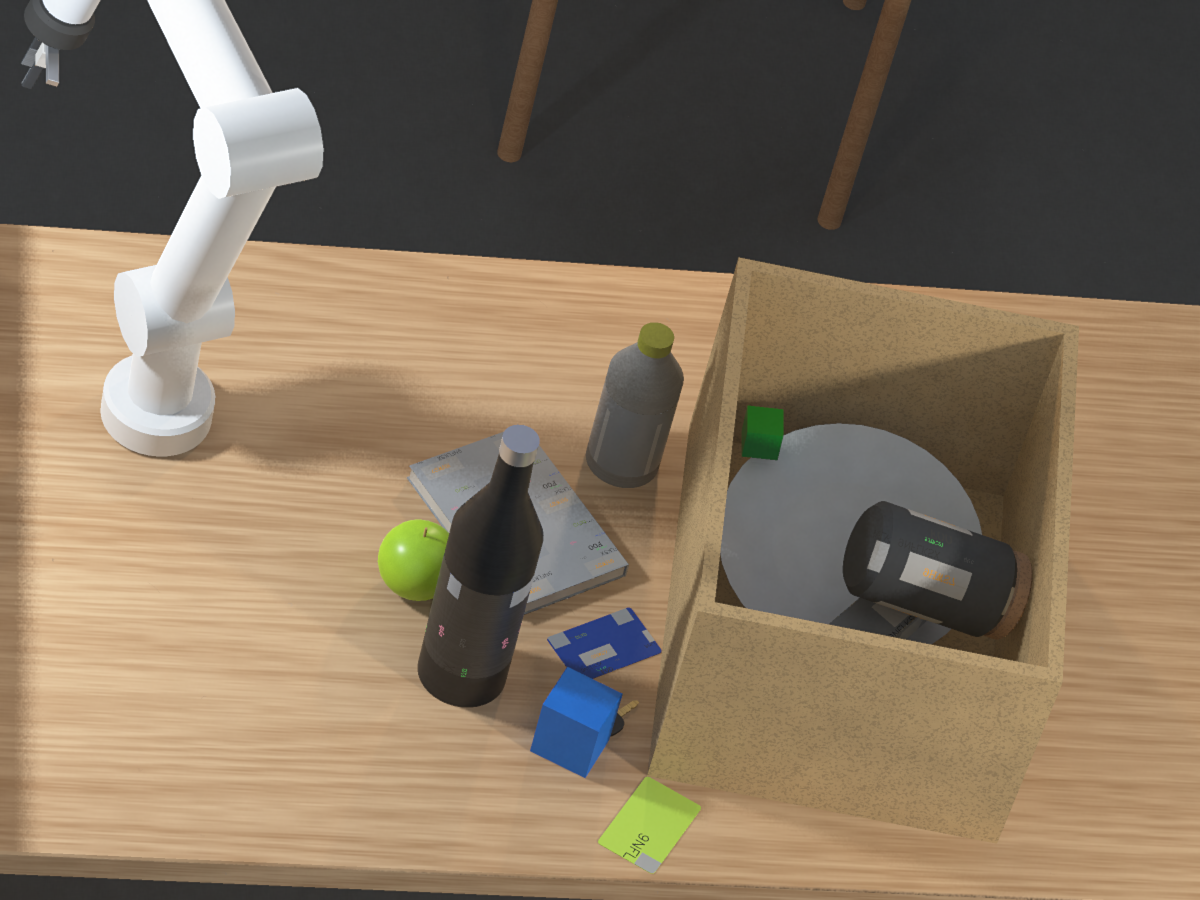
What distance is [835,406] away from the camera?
4.173 meters

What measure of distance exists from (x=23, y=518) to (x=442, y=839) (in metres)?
0.466

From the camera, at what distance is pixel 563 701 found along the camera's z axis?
3913 millimetres

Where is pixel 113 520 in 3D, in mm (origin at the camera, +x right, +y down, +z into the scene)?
(-414, 60, 4038)

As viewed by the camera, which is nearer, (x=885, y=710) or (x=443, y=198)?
(x=885, y=710)

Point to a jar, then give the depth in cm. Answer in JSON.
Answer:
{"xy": [937, 571], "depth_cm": 394.2}

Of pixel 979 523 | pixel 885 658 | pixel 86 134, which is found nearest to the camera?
pixel 885 658

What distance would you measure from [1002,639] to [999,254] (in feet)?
4.932

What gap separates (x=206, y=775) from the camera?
12.726 feet

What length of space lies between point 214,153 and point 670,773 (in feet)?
2.158

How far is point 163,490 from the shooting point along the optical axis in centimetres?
407.0

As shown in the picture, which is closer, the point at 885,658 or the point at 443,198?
the point at 885,658

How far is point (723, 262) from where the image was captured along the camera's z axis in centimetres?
544.1

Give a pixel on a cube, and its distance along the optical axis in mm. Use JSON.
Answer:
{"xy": [762, 433], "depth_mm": 4079}

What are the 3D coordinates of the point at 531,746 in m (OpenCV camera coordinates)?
(-0.057, 0.247, 3.950)

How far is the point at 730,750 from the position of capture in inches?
154.51

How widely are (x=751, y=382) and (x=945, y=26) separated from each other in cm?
169.9

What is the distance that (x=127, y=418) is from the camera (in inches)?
160.22

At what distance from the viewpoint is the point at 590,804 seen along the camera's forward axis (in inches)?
154.74
